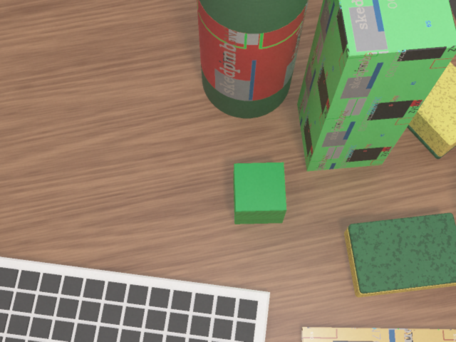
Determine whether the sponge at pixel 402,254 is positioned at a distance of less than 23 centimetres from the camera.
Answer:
no
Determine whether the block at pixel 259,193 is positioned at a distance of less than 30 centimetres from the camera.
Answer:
no
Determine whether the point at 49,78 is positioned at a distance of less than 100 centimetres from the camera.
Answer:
yes
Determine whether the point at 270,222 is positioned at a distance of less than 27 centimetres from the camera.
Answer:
no
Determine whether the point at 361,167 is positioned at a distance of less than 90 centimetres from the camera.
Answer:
yes
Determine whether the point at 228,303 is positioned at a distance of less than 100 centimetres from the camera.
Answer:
yes
